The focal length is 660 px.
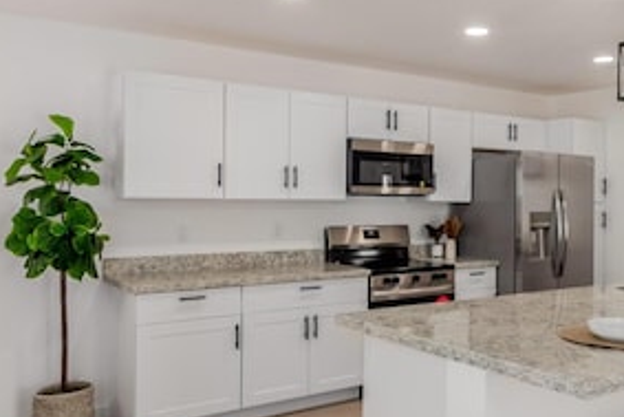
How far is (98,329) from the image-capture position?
4.33 metres

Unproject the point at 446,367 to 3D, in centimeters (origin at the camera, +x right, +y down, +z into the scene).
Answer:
(45, 52, 214)

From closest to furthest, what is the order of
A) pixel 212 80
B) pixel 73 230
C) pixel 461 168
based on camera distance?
pixel 73 230, pixel 212 80, pixel 461 168

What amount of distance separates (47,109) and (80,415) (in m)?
1.78

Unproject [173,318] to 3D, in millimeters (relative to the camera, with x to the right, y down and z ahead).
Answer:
(-767, 630, 3922)

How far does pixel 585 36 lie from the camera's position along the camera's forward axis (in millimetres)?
3938

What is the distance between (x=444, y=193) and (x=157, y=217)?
2184mm

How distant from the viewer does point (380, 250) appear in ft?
17.1

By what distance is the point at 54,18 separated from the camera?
413 centimetres

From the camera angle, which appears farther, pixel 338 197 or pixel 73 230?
pixel 338 197

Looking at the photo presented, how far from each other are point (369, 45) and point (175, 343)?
223 centimetres

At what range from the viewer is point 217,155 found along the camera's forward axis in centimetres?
434

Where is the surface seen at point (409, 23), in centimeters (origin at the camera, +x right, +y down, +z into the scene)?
(58, -108, 382)

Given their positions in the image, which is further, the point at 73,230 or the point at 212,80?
the point at 212,80

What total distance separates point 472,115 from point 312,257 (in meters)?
1.76

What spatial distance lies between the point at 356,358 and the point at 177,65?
2289mm

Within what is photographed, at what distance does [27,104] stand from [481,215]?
332cm

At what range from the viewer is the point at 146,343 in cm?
386

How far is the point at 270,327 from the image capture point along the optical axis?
421 cm

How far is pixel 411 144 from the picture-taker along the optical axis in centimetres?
495

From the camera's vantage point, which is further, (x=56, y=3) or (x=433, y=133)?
(x=433, y=133)

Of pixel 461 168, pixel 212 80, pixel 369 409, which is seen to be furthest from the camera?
pixel 461 168

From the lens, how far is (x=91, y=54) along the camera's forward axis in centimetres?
427
